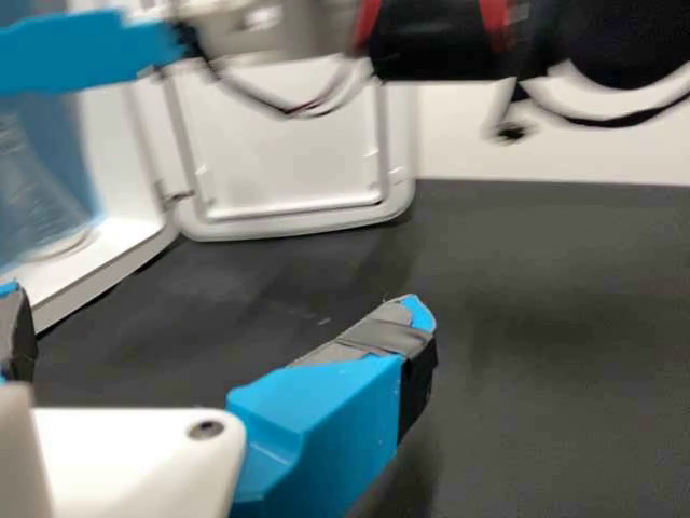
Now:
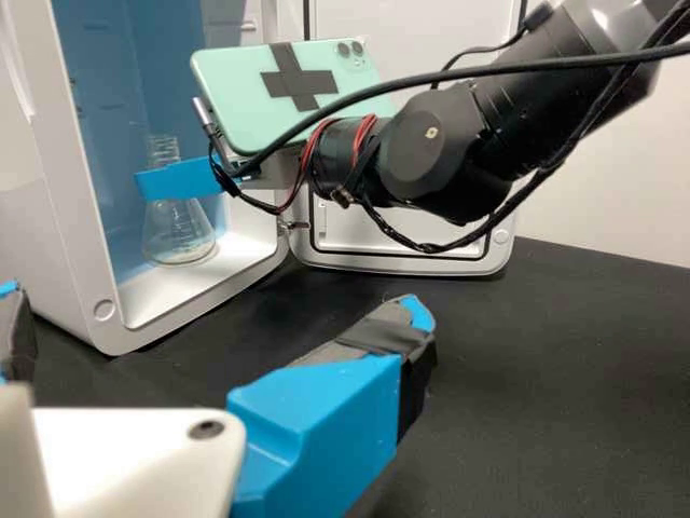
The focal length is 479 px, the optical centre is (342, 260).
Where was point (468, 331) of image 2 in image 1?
[372, 278]
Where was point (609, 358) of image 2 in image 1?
[513, 280]
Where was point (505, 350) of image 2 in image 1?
[409, 290]
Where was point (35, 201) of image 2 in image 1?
out of view
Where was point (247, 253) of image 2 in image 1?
[129, 234]
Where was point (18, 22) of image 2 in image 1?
out of view
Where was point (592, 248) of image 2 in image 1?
[498, 178]
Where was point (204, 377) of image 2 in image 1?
[74, 376]
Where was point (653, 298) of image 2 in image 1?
[557, 215]
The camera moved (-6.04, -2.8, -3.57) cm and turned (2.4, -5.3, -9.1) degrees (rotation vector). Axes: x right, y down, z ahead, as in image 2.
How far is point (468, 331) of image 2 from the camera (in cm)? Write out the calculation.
Match in image 1: (372, 278)
Lens distortion: small
Corrected for the turn = (372, 278) rotated by (-2.4, 5.3, 9.1) degrees = (412, 306)
Shift in x = 412 - 468 = -56 px
Pixels from centre = 412 - 342 = 70 px
Depth = (focal length * move right - pixels from centre * move ahead) / shift = (479 * (-6.04) - 70 * (-3.57)) / (-56) = (-2893.16 - (-249.9)) / (-56) = -2643.26 / (-56) = 47.2 cm
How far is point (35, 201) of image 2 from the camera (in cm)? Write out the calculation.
Match in image 1: out of view, so can't triangulate
Estimated depth: about 37.4 cm
